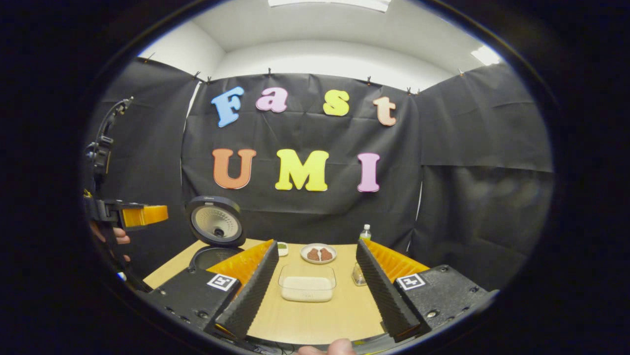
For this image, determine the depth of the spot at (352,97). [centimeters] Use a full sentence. The distance between the lens and the spot at (352,97) is 107.8 centimeters.
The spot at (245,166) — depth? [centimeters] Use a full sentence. Looking through the camera, the spot at (245,166) is about 98.9 centimeters away.
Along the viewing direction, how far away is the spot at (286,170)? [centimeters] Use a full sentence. The camera is separated from the spot at (286,170) by 105.1 centimeters.
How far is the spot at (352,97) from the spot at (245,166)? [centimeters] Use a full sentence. The straight-line distance between the spot at (352,97) and the spot at (245,166) is 99.4 centimeters.
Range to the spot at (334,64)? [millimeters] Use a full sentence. The distance from the camera to the spot at (334,64) is 1080 millimeters.
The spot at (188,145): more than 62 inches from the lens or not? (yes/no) no
